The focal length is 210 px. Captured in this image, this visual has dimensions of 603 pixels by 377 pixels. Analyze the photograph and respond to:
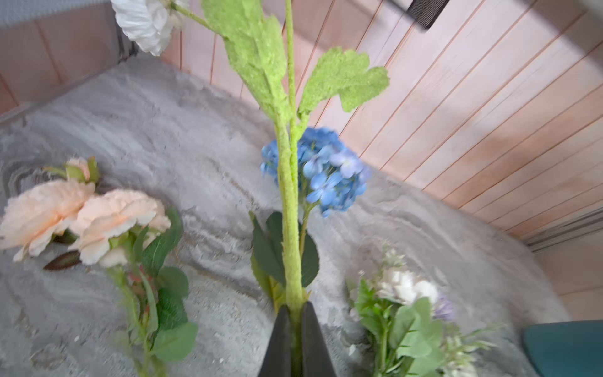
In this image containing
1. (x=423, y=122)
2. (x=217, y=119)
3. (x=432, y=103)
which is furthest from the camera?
(x=423, y=122)

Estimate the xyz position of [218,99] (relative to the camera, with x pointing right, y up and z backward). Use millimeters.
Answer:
(-158, 181, -431)

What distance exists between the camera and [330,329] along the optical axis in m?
0.271

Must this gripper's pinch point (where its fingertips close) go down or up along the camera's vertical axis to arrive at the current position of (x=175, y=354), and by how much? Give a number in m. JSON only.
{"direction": "down", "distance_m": 0.068}

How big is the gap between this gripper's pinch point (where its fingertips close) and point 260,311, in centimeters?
18.1

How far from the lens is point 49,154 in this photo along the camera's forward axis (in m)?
0.255

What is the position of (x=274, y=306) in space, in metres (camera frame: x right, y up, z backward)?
(-0.026, -0.128, -0.258)

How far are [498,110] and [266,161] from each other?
1.636ft

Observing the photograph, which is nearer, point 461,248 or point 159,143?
point 159,143

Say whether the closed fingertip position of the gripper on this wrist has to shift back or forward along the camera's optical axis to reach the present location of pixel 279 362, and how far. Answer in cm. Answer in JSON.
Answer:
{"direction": "back", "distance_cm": 3.1}

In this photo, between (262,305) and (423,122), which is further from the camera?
(423,122)

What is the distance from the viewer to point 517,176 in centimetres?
52.9

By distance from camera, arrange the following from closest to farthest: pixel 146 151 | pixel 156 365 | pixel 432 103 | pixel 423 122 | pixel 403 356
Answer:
pixel 156 365, pixel 403 356, pixel 146 151, pixel 432 103, pixel 423 122

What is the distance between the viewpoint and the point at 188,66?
46.3 centimetres

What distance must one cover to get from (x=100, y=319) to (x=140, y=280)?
0.186 ft

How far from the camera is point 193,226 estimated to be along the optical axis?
275mm

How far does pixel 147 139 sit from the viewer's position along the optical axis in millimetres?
319

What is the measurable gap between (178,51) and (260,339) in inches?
20.61

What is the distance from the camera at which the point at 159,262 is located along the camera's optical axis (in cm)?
19.4

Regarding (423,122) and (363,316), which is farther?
(423,122)

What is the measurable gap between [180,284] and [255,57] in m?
0.234

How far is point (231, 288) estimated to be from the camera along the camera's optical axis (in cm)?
25.3

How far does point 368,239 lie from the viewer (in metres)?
0.385

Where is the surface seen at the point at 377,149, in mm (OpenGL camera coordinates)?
(208, 108, -535)

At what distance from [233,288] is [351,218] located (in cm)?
23.7

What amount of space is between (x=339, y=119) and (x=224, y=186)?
31.6cm

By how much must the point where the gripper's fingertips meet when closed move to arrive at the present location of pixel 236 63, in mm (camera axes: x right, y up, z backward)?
(-25, 104, 2)
